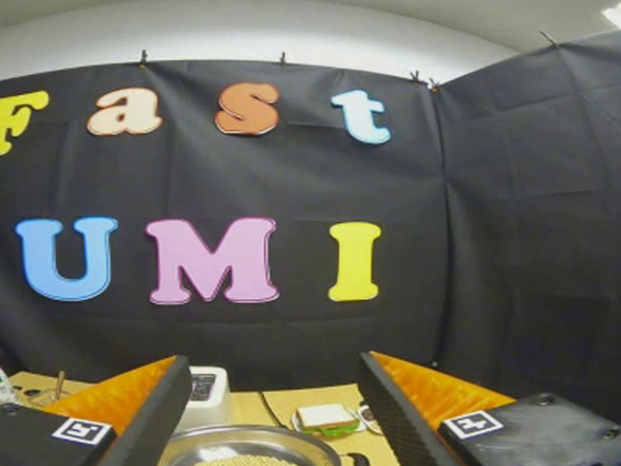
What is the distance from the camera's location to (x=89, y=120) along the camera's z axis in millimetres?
740

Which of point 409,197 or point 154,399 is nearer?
point 154,399

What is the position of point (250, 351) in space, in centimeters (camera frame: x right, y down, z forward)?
(-15.8, 36.9, 81.7)

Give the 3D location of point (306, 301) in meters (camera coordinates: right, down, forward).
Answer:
(-0.008, 0.213, 0.864)

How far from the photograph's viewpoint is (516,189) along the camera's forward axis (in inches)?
30.39

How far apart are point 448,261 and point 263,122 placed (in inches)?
30.02

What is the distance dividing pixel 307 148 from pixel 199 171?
12.43 inches

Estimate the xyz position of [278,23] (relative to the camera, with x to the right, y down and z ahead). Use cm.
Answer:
(-8.4, -92.1, 95.4)

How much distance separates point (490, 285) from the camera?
84.4 cm

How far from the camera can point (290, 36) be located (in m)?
0.951

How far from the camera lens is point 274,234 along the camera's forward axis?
0.853 meters

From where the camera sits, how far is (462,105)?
36.10 inches

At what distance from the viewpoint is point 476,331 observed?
85.5cm

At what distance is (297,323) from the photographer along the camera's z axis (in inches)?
33.60

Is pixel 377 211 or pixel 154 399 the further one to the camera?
pixel 377 211

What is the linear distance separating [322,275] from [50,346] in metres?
0.891

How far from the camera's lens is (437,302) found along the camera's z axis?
3.214 feet

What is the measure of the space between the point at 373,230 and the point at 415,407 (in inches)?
33.69

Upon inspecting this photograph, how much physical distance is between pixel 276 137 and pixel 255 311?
55.1 centimetres

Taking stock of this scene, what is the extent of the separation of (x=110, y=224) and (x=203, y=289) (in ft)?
1.094
